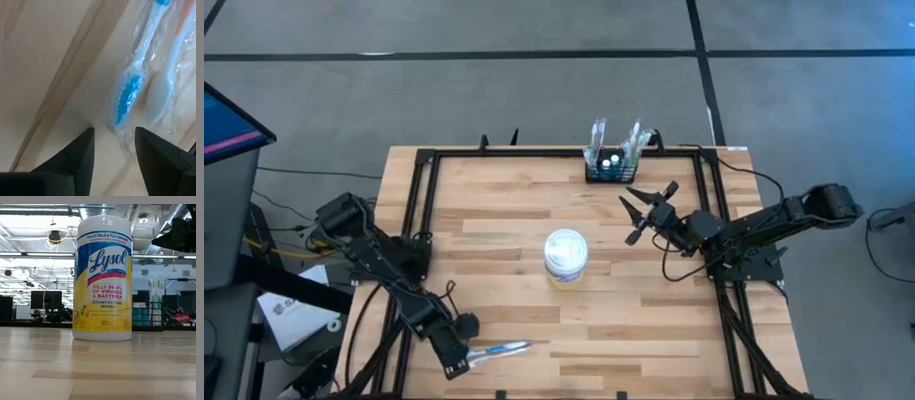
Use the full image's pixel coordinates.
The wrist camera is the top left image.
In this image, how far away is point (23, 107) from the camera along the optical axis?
0.280ft

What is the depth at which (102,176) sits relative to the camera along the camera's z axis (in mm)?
129

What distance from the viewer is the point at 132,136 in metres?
0.123

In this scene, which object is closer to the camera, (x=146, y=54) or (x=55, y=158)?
(x=55, y=158)

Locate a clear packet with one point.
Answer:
(153, 81)

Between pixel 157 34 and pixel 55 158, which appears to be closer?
pixel 55 158

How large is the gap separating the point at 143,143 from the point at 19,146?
0.065 meters

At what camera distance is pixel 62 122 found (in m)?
0.097

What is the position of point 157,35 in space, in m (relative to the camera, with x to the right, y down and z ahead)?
(0.032, -0.034, 0.095)

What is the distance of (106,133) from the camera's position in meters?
0.113

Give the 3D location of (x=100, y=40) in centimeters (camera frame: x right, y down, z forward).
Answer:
(0.1, -2.8, 8.6)

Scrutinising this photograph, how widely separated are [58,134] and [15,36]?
0.055m

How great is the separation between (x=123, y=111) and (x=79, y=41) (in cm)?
4.3

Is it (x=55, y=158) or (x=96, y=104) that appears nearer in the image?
(x=55, y=158)

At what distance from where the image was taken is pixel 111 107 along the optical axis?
105 mm

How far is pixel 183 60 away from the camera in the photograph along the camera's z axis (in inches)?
4.37

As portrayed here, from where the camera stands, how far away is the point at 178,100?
0.125m

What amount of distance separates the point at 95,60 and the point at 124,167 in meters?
0.089
